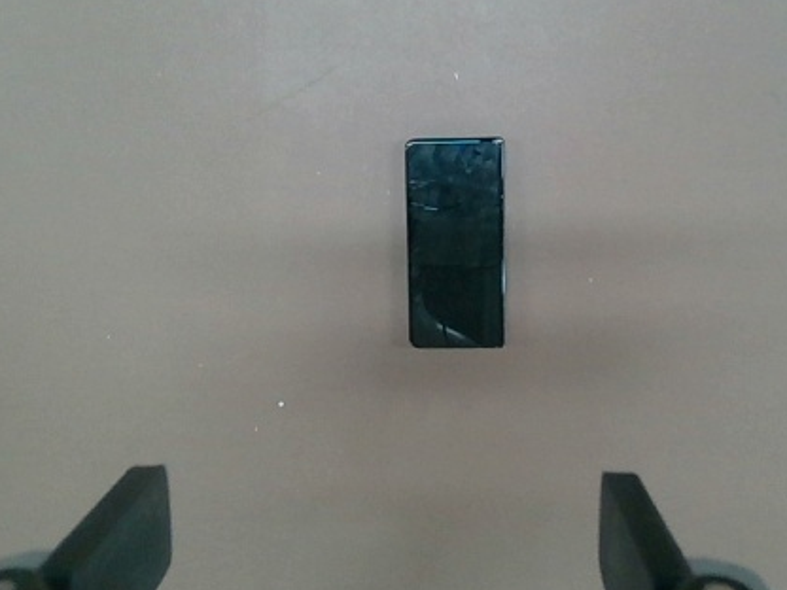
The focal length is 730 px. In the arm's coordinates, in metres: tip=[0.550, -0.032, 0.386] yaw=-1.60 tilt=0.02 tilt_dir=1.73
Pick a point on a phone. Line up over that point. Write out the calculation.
Phone: pixel (456, 242)
Where the gripper would land: (430, 240)
Gap right in the picture ≈ 0.019 m
Gap up in the picture ≈ -0.002 m
Picture right, in the arm's axes = (cos(yaw), sin(yaw)) = (cos(-1.60), sin(-1.60)) = (-0.029, -1.000)
Picture up, in the arm's axes = (-sin(yaw), cos(yaw)) = (1.000, -0.029)
Move = gap right × picture right + gap up × picture up = 0.019 × (-0.029, -1.000) + (-0.002) × (1.000, -0.029) = (-0.003, -0.019) m
Target = tip + move = (0.550, -0.032) + (-0.003, -0.019) = (0.547, -0.051) m
Distance to move = √((-0.003)² + (-0.019)²) = 0.019 m
Lined up already (within 0.02 m)? 0.019 < 0.02, so yes
